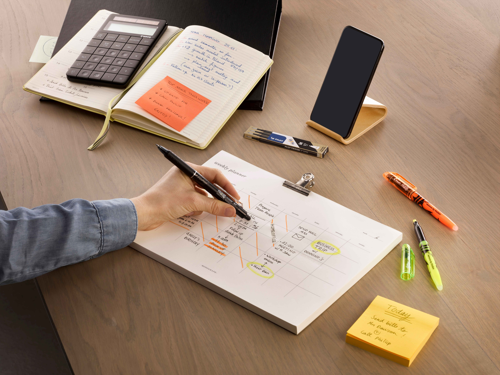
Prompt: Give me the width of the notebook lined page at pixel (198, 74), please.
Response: 155 mm

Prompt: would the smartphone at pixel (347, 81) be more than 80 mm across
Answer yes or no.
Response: no

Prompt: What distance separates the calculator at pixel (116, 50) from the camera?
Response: 927 mm

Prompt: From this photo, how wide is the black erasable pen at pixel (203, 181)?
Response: 11 mm

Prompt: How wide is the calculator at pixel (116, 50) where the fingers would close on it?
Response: 92 mm

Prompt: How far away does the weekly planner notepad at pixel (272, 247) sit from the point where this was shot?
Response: 675 mm

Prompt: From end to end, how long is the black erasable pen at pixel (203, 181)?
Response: 147 mm

